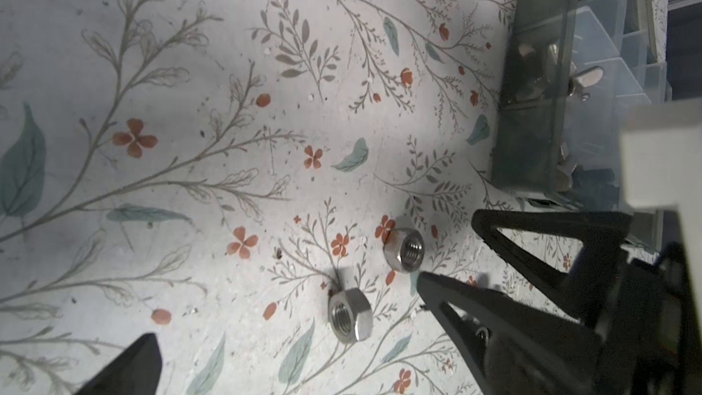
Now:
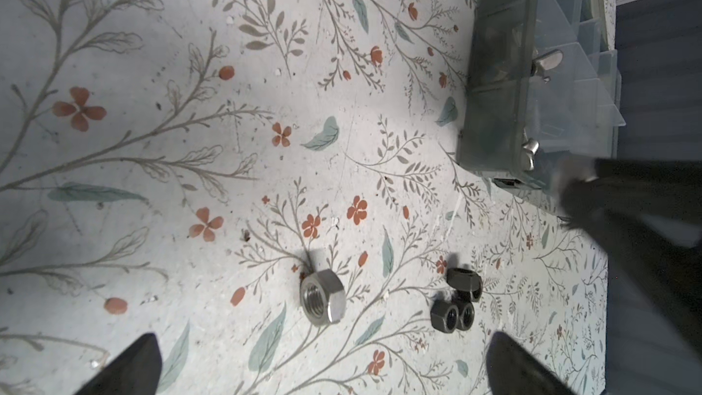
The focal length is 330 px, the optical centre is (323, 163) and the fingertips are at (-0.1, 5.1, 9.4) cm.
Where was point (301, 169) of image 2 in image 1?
[331, 190]
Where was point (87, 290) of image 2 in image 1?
[137, 301]
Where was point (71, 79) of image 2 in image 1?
[128, 111]
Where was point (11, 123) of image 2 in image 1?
[79, 152]
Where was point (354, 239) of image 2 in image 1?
[381, 257]
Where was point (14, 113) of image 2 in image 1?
[81, 143]
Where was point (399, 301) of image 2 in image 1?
[426, 321]
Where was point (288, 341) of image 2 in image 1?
[316, 356]
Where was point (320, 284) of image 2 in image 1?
[347, 302]
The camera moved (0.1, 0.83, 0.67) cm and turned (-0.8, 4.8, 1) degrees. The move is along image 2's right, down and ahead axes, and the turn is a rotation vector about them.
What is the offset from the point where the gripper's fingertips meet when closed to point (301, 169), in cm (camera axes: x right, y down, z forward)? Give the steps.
In image 1: (331, 190)
Lens distortion: small, but non-square pixels can throw off triangulation
Depth ~ 17.7 cm
Right of the camera = (x - centre x) * depth / focal length = (301 - 323) * 17.7 / 330 = -1.2 cm
Down from the camera = (y - centre y) * depth / focal length = (169 - 163) * 17.7 / 330 = 0.3 cm
Offset = (right, down, depth) - fingertips = (-1.2, 0.3, 17.7) - (-0.1, 5.1, 9.4) = (-1.1, -4.8, 8.3) cm
Would closing now pinch that exact spot? no
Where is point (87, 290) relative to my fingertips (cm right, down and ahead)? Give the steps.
In image 1: (137, 301)
Lens distortion: small
With the camera's turn undone = (137, 301) rotated by (0.8, -4.8, -1) degrees = (103, 306)
Shift in x = 103 - 87 = 16 px
Pixels from centre = 103 - 323 = -220 px
Depth = (focal length * move right - pixels from centre * move ahead) / shift = (330 * 0.1 - (-220) * 0.67) / 16 = (33 - (-147.4)) / 16 = 180.4 / 16 = 11.3 cm
Right of the camera ~ -8.1 cm
Down from the camera ~ 4.0 cm
Offset = (right, down, depth) - fingertips = (-8.1, 4.0, 11.3) - (-0.1, 5.1, 9.4) = (-8.0, -1.1, 1.9) cm
Would closing now pinch that exact spot? no
